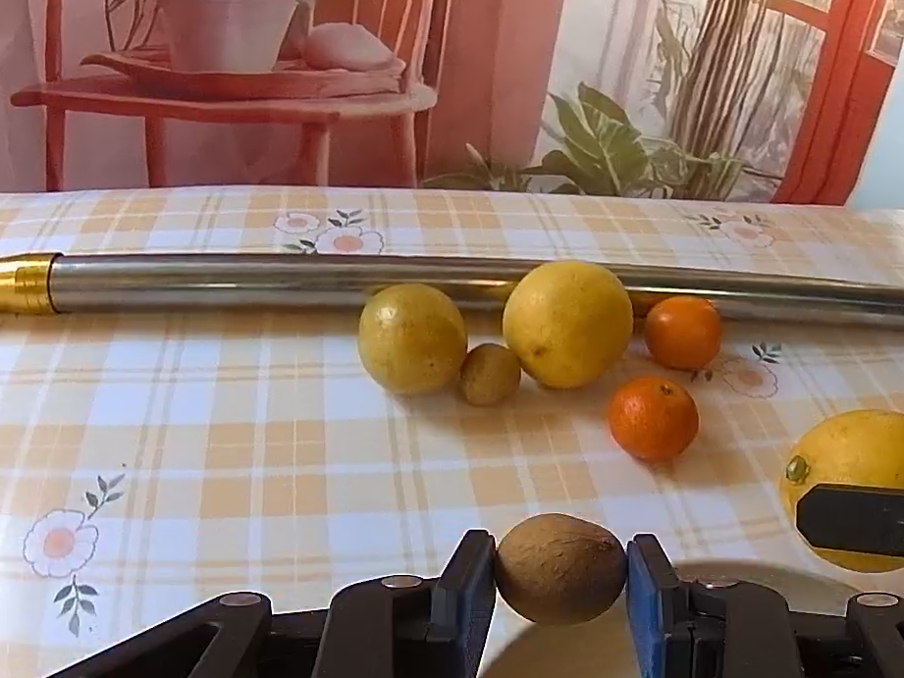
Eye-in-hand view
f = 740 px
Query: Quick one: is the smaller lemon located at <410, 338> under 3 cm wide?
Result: Nope.
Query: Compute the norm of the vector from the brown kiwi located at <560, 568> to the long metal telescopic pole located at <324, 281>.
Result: Roughly 23.5 cm.
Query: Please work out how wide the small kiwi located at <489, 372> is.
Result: Roughly 2.6 cm.
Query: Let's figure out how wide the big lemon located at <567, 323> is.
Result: Roughly 5.5 cm.
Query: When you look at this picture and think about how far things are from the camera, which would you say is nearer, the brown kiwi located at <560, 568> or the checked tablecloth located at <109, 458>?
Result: The brown kiwi.
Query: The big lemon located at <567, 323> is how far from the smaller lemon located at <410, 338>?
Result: Roughly 6.5 cm.
